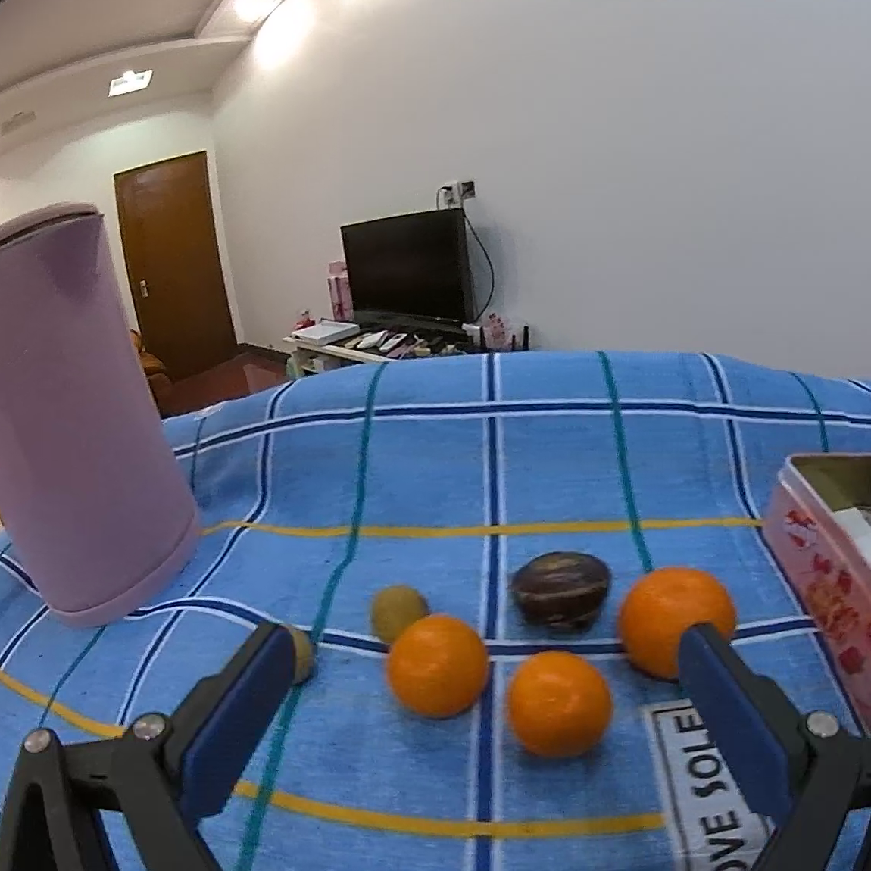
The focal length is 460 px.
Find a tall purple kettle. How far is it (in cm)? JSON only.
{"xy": [87, 485], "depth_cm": 17.6}
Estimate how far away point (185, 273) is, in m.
3.112
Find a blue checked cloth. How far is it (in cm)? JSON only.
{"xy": [407, 837], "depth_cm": 11.8}
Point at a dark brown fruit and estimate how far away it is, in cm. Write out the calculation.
Position in the image: (558, 591)
Endpoints: (513, 577), (604, 601)
Span in the image = sqrt((604 - 513)^2 + (601 - 577)^2) = 94 px
Real span: about 3.9 cm
Distance = focal length * real span / span in the image = 460 * 3.9 / 94 = 19.1 cm
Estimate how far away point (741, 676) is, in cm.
7.9
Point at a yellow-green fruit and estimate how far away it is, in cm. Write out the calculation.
Position in the image: (398, 604)
Endpoints: (372, 628), (417, 591)
Span in the image = sqrt((417 - 372)^2 + (628 - 591)^2) = 58 px
Real span: about 2.5 cm
Distance = focal length * real span / span in the image = 460 * 2.5 / 58 = 19.8 cm
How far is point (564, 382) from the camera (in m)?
0.288
